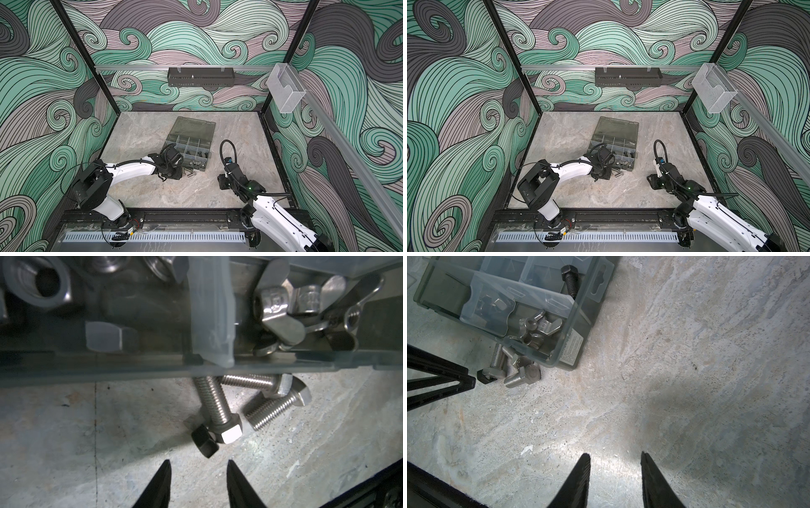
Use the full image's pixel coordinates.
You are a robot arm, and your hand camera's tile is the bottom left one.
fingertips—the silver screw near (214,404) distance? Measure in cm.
approx 4.1 cm
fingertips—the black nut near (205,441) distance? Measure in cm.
approx 1.6 cm
